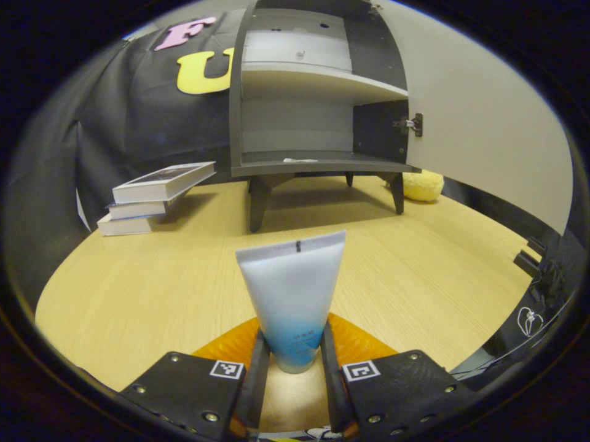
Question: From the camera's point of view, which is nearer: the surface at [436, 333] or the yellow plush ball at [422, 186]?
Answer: Looks like the surface at [436, 333].

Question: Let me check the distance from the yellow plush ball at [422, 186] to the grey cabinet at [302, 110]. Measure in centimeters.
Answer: About 42.2 centimeters apart.

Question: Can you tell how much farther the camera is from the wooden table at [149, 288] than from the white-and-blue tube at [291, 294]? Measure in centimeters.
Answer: Something like 12.2 centimeters.

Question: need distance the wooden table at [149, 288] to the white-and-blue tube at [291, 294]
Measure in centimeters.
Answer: Straight line: 24.7 centimeters.

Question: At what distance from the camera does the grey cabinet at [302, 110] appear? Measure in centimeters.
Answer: Roughly 49.5 centimeters from the viewpoint.

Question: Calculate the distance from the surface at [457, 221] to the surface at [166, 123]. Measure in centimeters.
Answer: Just about 102.3 centimeters.

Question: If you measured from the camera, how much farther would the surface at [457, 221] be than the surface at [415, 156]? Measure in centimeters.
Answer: Looks like 5.8 centimeters.

